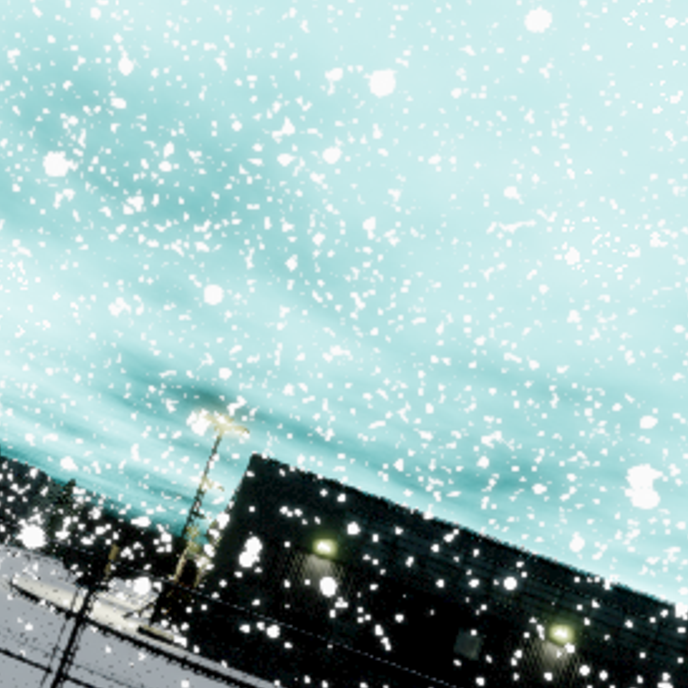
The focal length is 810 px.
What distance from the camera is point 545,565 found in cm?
3152

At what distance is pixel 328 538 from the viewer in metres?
30.2

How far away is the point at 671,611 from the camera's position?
1256 inches

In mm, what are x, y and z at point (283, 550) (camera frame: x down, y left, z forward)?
(7958, 2301, 29732)

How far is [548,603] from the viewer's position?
31233 mm

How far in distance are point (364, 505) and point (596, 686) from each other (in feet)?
36.0

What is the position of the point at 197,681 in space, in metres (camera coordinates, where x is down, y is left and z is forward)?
(9.64, 4.08, 21.21)

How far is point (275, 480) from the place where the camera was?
100ft

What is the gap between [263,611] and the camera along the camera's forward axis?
95.2 ft

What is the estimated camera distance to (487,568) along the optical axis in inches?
1228

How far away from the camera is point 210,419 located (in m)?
35.7

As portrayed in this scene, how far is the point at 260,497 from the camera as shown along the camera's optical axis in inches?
1189

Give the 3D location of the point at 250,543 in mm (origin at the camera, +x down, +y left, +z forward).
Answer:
(2205, 1017, 8517)
